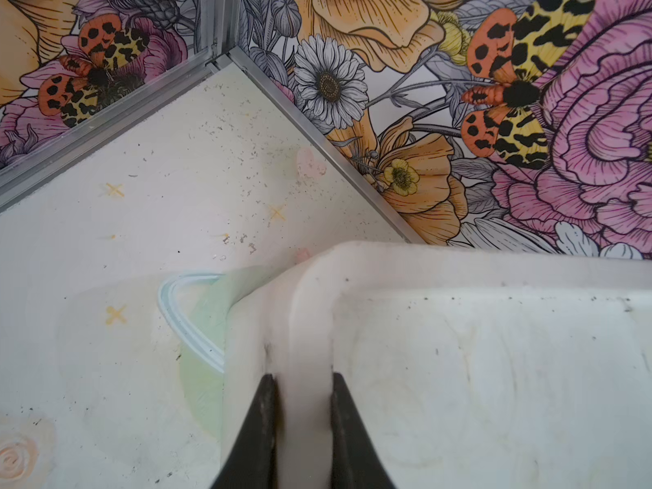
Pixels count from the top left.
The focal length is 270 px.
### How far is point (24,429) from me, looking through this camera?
around 23.4 cm

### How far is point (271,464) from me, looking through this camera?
around 6.2 cm

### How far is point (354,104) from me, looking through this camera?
around 39.3 cm

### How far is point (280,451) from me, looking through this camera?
around 6.7 cm

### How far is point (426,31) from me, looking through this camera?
around 28.7 cm

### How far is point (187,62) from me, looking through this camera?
around 39.6 cm

